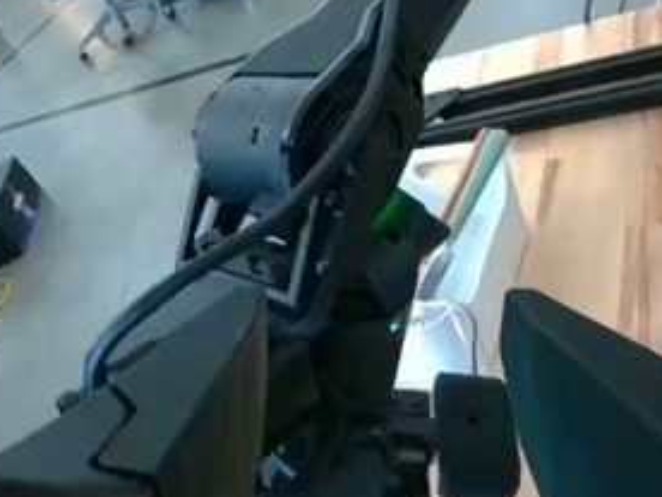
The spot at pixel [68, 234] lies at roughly 308.2 centimeters from the camera.
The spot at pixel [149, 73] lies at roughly 394.8 centimeters from the camera.
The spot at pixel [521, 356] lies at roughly 10.0 centimeters from the camera.
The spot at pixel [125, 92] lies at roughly 394.6 centimeters from the camera.
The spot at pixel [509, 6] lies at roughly 281.3 centimeters from the camera.
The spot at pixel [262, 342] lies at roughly 10.1 centimeters from the camera.
